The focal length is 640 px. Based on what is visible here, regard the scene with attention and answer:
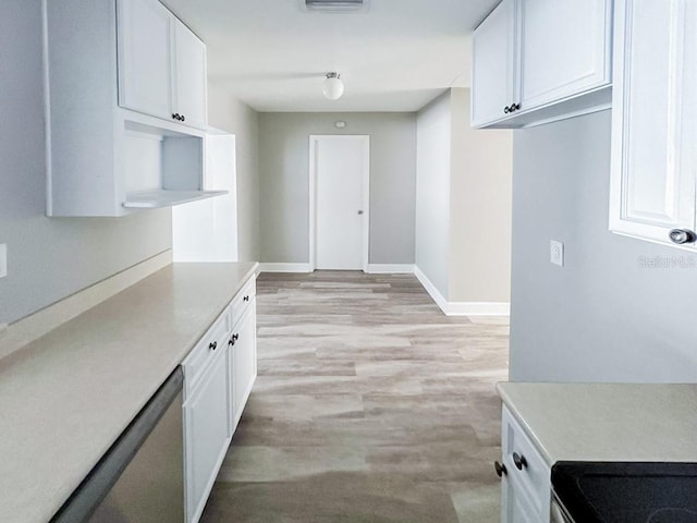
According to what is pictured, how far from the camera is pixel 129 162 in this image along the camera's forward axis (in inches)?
127

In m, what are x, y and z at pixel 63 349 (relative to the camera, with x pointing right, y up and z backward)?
(-0.97, -0.30, -2.18)

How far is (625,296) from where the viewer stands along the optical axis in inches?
91.2

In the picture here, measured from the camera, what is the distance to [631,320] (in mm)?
2275

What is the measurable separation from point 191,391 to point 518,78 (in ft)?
6.11

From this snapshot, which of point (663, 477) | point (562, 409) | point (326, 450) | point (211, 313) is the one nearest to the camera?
point (663, 477)

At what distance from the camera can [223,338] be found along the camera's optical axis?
9.62 feet

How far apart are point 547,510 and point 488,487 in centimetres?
163

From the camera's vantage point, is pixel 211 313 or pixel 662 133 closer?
pixel 662 133

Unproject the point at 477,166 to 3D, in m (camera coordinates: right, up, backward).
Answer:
(1.31, 0.97, -6.52)

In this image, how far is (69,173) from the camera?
2.44 m

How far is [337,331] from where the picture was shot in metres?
5.84

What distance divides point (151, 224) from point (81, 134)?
1313 millimetres

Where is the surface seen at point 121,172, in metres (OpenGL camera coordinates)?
(-0.88, 0.34, -2.49)

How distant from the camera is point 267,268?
9.30m

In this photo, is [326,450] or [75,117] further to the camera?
[326,450]

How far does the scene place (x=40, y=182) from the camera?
7.79 ft

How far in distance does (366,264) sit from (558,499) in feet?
26.4

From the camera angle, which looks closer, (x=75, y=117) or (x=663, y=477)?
(x=663, y=477)

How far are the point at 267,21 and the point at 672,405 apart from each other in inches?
114

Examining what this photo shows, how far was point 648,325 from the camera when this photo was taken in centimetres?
215

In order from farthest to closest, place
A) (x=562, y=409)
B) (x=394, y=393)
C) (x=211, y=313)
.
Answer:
1. (x=394, y=393)
2. (x=211, y=313)
3. (x=562, y=409)

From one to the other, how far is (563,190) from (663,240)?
1599 millimetres
